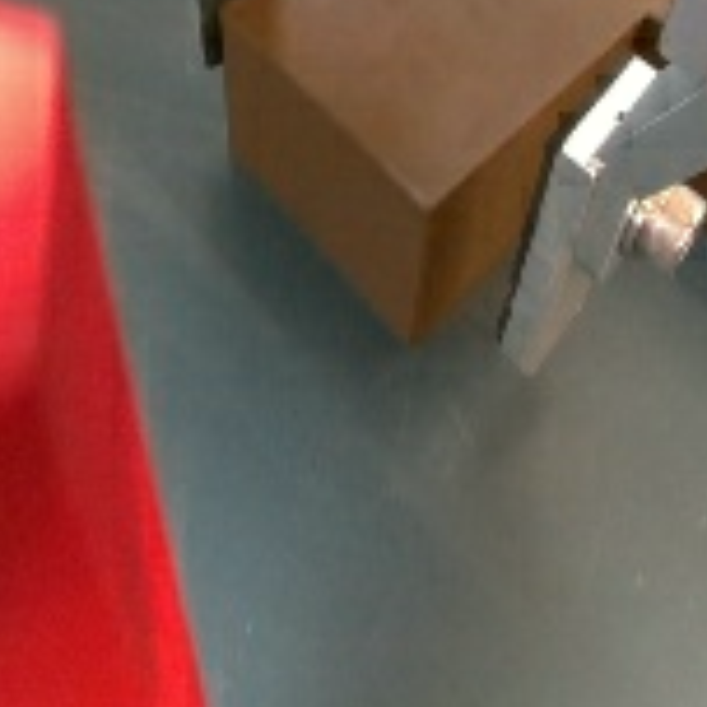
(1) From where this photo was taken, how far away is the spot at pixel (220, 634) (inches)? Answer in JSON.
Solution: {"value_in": 4.7}
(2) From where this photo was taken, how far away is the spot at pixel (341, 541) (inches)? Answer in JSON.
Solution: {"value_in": 5.0}
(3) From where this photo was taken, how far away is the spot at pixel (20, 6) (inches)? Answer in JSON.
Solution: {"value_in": 7.7}
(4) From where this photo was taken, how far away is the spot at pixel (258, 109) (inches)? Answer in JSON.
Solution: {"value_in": 6.0}
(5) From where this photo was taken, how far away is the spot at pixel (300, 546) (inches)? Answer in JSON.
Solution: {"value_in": 5.0}
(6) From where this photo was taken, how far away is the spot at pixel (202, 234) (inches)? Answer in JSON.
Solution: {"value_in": 6.3}
